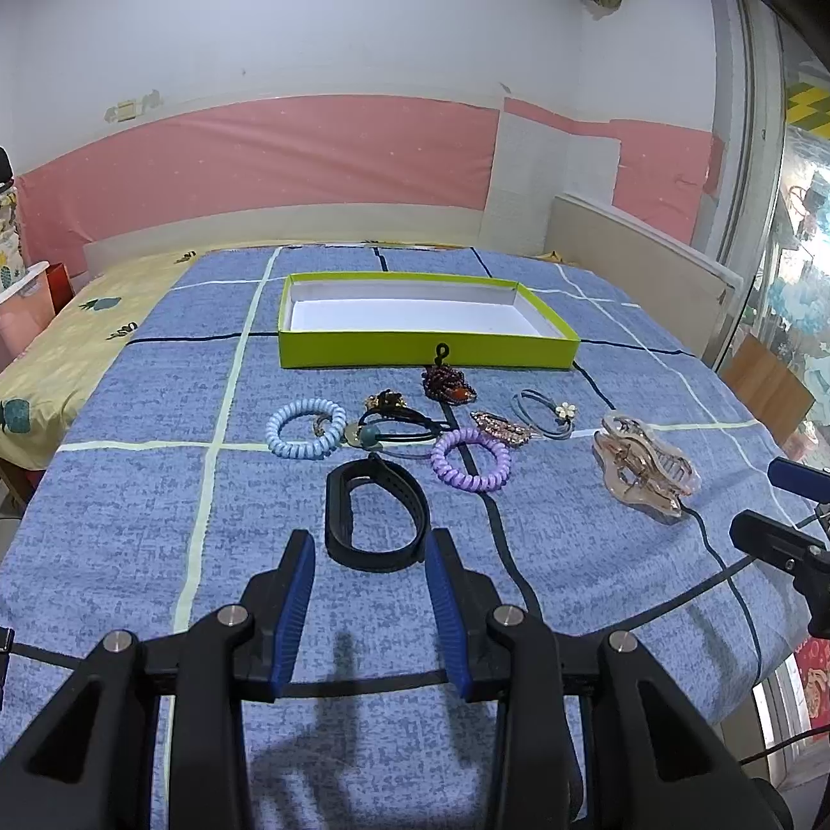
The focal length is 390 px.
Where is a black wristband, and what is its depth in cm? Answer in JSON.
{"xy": [389, 477], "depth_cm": 22.0}
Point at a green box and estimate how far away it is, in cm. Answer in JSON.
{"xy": [329, 312], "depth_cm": 39.9}
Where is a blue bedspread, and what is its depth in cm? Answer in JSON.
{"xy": [162, 502], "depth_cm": 20.7}
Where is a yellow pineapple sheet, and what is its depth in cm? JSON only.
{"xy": [91, 335], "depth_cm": 88.9}
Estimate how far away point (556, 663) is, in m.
0.060
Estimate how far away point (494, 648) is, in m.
0.070
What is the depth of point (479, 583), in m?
0.089
